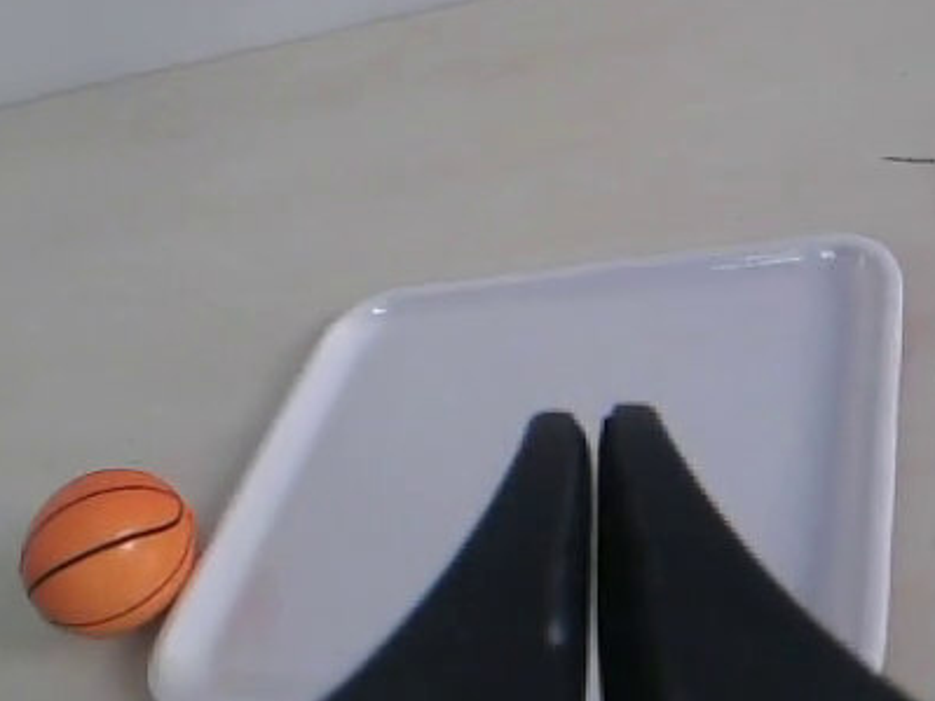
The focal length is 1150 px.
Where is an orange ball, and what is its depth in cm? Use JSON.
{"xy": [108, 552], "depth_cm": 41.1}
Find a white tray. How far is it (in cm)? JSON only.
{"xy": [875, 446], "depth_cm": 36.5}
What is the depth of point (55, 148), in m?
0.866
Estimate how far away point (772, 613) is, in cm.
8.0
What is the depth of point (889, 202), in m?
0.460
